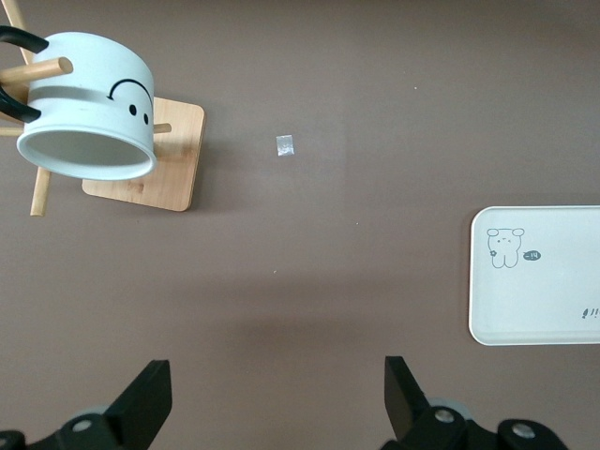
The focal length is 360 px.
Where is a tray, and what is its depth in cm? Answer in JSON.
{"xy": [534, 292], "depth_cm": 57.2}
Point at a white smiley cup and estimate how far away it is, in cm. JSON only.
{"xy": [88, 117], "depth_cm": 25.6}
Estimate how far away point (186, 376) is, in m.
0.569
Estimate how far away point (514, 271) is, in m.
0.569
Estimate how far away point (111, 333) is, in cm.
56.2
